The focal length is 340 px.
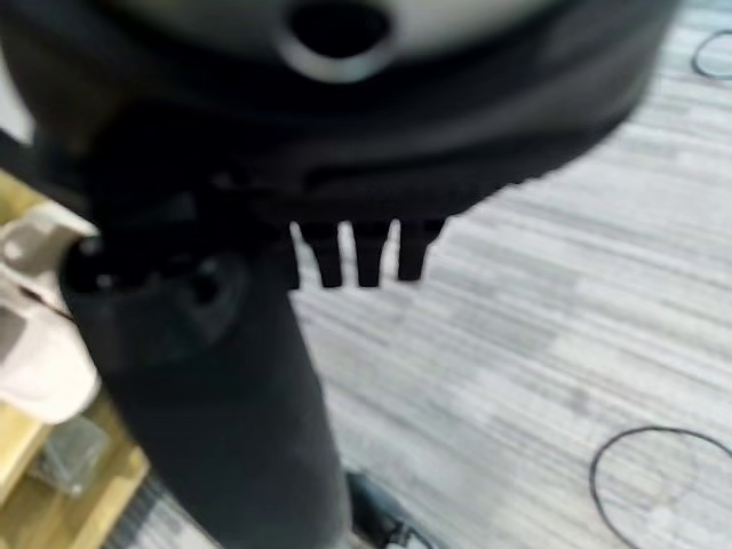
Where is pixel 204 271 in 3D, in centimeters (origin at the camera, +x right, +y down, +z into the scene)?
(-3.1, -0.3, 6.5)

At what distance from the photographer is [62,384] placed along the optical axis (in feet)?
1.06

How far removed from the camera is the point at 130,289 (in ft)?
0.20

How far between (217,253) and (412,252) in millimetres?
67

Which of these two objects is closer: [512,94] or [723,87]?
[512,94]

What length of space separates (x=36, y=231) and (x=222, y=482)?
0.43 m

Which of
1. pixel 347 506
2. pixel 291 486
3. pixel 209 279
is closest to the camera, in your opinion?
pixel 209 279

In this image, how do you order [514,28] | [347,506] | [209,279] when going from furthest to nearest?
[347,506] → [209,279] → [514,28]

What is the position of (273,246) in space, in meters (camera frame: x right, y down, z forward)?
(-0.021, -0.009, 0.078)

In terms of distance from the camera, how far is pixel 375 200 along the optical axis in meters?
0.06

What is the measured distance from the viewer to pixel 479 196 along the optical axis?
0.07 meters

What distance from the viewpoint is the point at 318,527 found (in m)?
0.11

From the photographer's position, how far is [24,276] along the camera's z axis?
350mm

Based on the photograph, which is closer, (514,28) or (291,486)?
(514,28)

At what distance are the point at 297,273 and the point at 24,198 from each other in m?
0.50

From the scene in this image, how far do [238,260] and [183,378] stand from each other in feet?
0.08

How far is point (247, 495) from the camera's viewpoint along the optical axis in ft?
0.28

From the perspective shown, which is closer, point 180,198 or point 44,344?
point 180,198

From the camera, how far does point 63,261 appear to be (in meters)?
0.06

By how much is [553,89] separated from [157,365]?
0.08 m

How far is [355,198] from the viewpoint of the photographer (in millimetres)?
64

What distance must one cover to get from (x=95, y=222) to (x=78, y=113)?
0.02 meters

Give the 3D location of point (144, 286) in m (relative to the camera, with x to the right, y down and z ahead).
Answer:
(-0.039, 0.000, 0.061)
